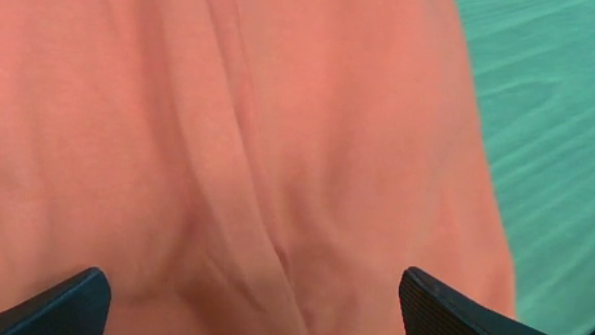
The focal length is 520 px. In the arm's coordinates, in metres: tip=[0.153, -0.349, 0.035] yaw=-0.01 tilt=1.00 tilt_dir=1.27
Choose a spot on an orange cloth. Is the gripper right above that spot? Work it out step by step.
Orange cloth: at (203, 97)
Spot straight below the gripper: (229, 279)
Error right in the image ≈ -0.009 m
Error up in the image ≈ 0.058 m
Image right, in the arm's axes = (cos(yaw), sin(yaw)) = (cos(-0.01), sin(-0.01)) = (1.000, -0.010)
Image up, in the arm's axes = (-sin(yaw), cos(yaw)) = (0.010, 1.000)
Move = error right · image right + error up · image up = -0.009 · (1.000, -0.010) + 0.058 · (0.010, 1.000) = (-0.008, 0.058) m
New position = tip + move = (0.153, -0.349) + (-0.008, 0.058) = (0.145, -0.291) m
Length of the move = √((-0.008)² + 0.058²) = 0.059 m
Lined up (within 0.02 m)? 0.059 ≥ 0.02, so no
